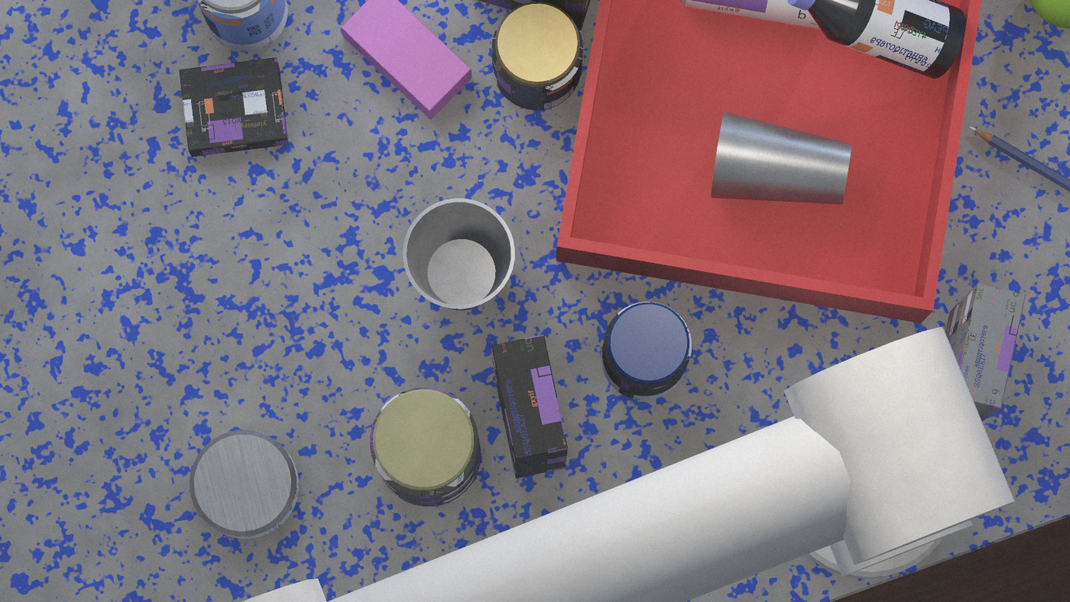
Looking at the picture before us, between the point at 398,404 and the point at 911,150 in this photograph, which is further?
the point at 911,150

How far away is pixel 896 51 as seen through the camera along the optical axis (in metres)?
2.428

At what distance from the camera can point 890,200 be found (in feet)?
8.202

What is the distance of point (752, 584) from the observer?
2459 millimetres

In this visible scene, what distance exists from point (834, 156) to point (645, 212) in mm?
166

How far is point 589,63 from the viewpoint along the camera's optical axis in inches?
96.12

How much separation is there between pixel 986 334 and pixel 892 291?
17.2 centimetres

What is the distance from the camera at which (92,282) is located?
2.491 meters

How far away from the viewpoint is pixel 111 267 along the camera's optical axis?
8.180 feet

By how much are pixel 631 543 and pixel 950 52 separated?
68.4cm

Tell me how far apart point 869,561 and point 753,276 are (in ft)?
0.819

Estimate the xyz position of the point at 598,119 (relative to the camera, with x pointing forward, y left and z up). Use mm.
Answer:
(2508, -51, 148)

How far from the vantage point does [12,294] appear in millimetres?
2490

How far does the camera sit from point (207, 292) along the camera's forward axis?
2.491 meters

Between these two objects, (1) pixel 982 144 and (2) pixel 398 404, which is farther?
(1) pixel 982 144

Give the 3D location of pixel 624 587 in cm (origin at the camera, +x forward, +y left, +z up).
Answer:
(191.3, -5.6, -17.8)

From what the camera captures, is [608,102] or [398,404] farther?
[608,102]
